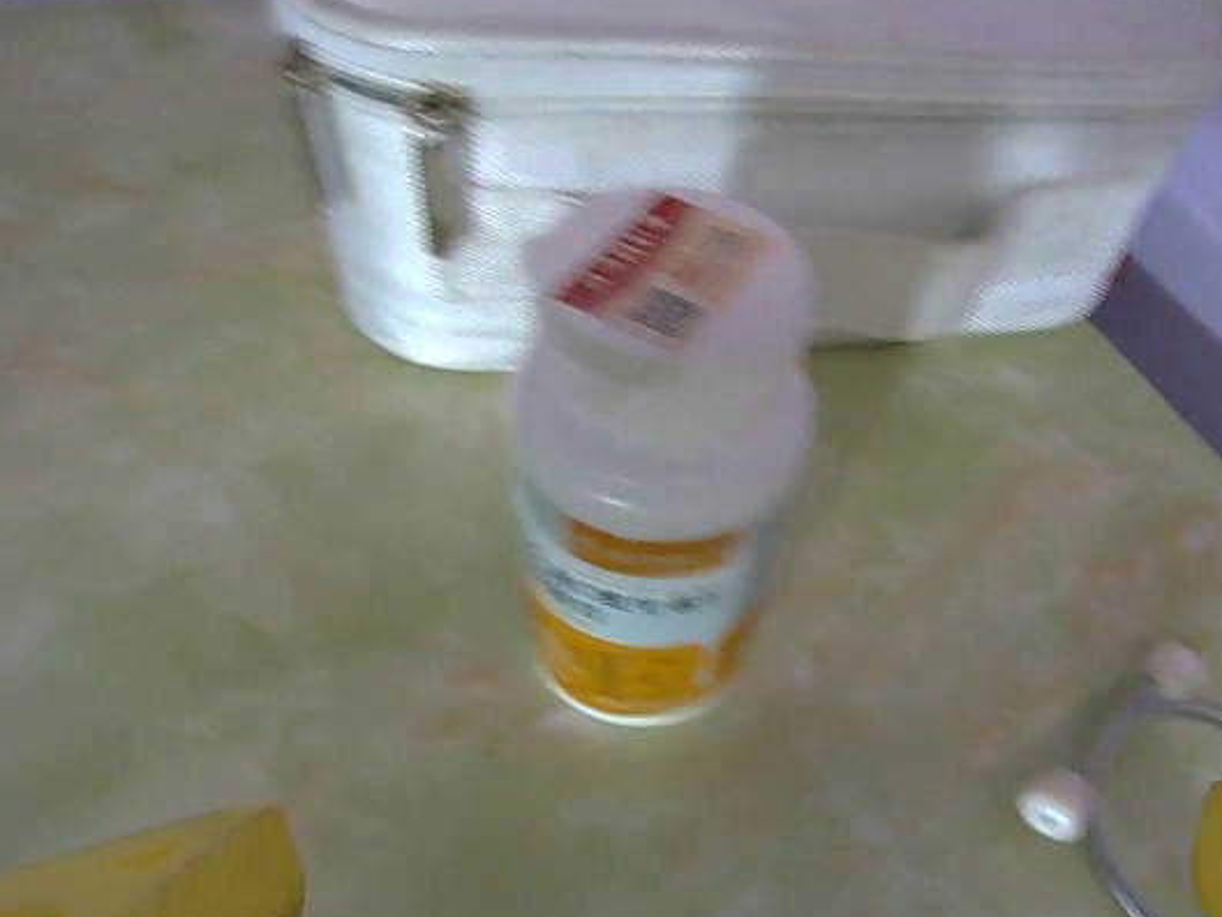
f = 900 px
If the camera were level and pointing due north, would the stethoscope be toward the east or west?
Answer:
east
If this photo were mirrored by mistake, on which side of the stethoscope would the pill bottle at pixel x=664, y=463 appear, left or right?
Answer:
right
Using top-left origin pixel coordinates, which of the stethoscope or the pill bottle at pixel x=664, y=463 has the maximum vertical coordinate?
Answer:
the stethoscope
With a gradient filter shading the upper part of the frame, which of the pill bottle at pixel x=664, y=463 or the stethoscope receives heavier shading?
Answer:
the pill bottle
